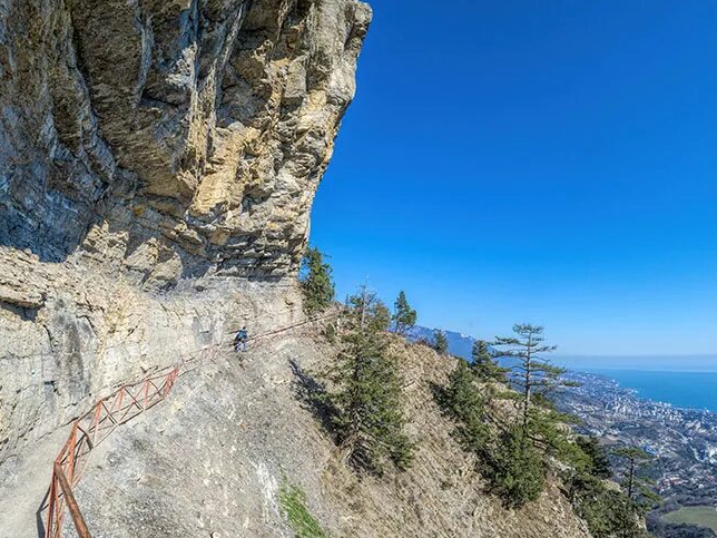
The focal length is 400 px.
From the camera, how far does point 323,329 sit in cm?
3100

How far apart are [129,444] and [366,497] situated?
1049 cm

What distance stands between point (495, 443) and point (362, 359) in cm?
1223

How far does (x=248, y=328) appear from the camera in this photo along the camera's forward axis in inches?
1002

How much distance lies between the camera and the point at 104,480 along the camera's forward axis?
31.9 feet

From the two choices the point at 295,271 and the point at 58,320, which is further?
the point at 295,271

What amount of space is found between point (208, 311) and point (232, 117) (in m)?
10.9

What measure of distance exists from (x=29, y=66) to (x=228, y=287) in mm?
17550

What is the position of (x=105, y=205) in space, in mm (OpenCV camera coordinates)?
(-9481, -2407, 14623)

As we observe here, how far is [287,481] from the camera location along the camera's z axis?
15230 mm

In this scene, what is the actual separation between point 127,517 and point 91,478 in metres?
1.34

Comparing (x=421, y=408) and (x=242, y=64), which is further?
(x=421, y=408)

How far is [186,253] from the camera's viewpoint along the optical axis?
20.2 metres

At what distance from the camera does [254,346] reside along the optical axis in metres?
23.2

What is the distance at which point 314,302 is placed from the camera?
3341 centimetres

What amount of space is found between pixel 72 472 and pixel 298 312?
23017 mm

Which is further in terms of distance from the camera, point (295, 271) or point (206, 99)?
point (295, 271)

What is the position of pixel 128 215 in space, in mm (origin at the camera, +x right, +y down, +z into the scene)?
(-9347, -2208, 15898)

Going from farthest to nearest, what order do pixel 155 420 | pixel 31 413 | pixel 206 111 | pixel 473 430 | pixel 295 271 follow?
pixel 295 271 → pixel 473 430 → pixel 206 111 → pixel 155 420 → pixel 31 413

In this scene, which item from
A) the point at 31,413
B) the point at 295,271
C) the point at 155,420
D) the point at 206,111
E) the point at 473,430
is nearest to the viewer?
the point at 31,413

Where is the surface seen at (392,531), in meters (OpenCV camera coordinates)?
(1.36, 10.85, 16.89)

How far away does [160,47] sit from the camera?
34.5 feet

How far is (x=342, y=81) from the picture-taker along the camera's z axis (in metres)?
21.9
